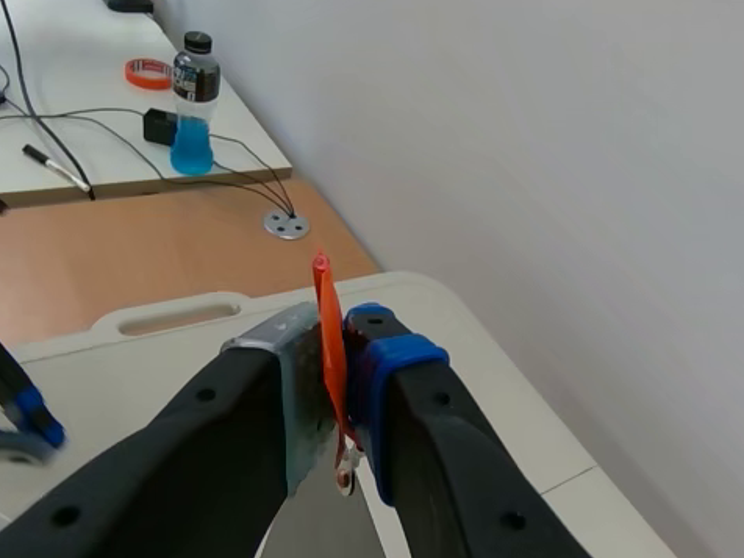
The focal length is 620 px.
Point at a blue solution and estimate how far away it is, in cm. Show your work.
Pixel: (193, 144)
Edges: (192, 118), (192, 174)
Apparent span = 174 - 118 = 56 px
Physical span ≈ 8.8 cm
Distance from the camera = focal length × physical span / apparent span = 620 × 8.8 / 56 = 97.4 cm
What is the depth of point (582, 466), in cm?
52.4
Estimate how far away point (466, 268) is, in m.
0.82
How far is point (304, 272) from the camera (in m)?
0.92
